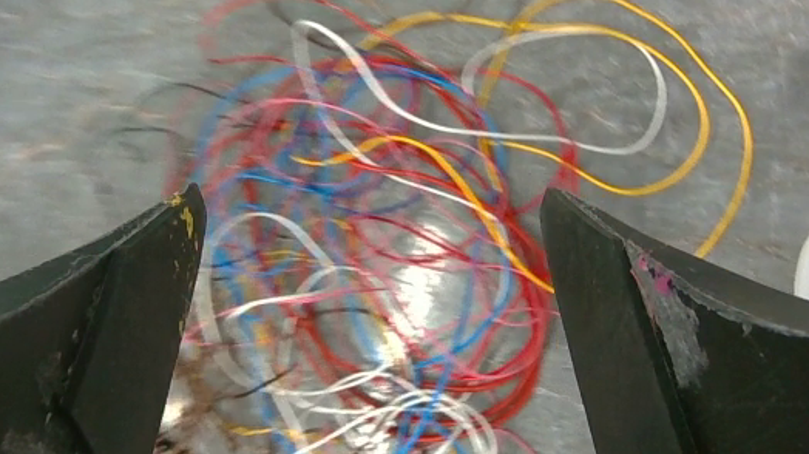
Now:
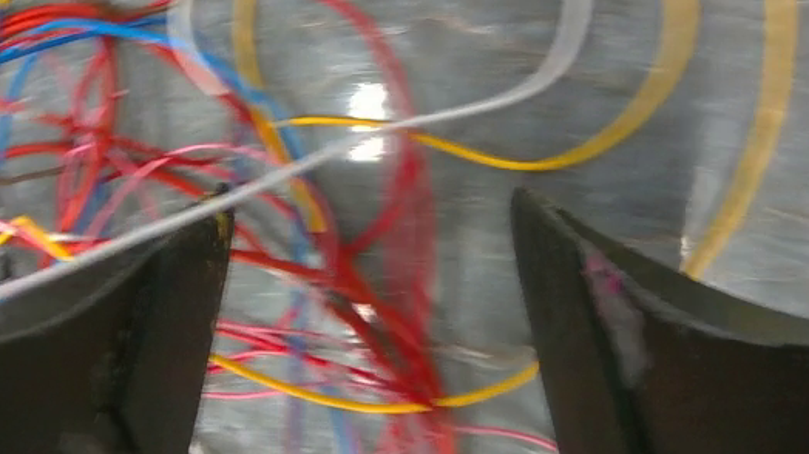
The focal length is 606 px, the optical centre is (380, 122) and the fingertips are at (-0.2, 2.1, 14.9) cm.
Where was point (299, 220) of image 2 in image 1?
[490, 189]
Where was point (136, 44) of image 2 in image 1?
[428, 86]
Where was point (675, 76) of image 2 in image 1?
[697, 164]
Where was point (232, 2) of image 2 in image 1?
[483, 80]
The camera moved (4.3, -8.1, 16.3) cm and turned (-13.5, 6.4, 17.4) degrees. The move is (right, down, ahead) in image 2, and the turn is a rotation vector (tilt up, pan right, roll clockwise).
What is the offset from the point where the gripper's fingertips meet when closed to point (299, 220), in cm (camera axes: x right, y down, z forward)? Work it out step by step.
In image 1: (490, 189)
Lens distortion: small
Without the rotation = (490, 189) rotated by (13.5, -6.4, -17.4) degrees = (416, 22)
Shift in y = 22 - 220 = -198 px
Pixels from centre = 22 - 122 = -100 px
Depth = (focal length * move down - pixels from centre * move ahead) / shift = (606 * (-8.1) - (-100) * 16.3) / (-198) = (-4908.6 - (-1630)) / (-198) = -3278.6 / (-198) = 16.6 cm
Right of the camera = (x - centre x) * depth / focal length = (299 - 380) * 16.6 / 606 = -2.2 cm
Down from the camera = (y - centre y) * depth / focal length = (220 - 122) * 16.6 / 606 = 2.7 cm
Offset = (right, down, depth) - fingertips = (-2.2, 2.7, 16.6) - (-0.2, 2.1, 14.9) = (-2.0, 0.6, 1.7) cm
If I closed now, would that point be between the fingertips? maybe
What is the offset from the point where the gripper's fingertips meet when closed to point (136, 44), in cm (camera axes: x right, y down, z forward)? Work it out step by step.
In image 1: (428, 86)
Lens distortion: small
Without the rotation = (428, 86) rotated by (13.5, -6.4, -17.4) degrees = (326, -63)
Shift in x = 326 - 136 = 190 px
Pixels from centre = 326 - 380 = -54 px
Depth = (focal length * move right - pixels from centre * move ahead) / shift = (606 * 4.3 - (-54) * 16.3) / 190 = (2605.8 - (-880.2)) / 190 = 3486 / 190 = 18.3 cm
Right of the camera = (x - centre x) * depth / focal length = (136 - 380) * 18.3 / 606 = -7.4 cm
Down from the camera = (y - centre y) * depth / focal length = (44 - 122) * 18.3 / 606 = -2.4 cm
Offset = (right, down, depth) - fingertips = (-7.4, -2.4, 18.3) - (-0.2, 2.1, 14.9) = (-7.2, -4.5, 3.4) cm
If I closed now, would that point be between the fingertips? no
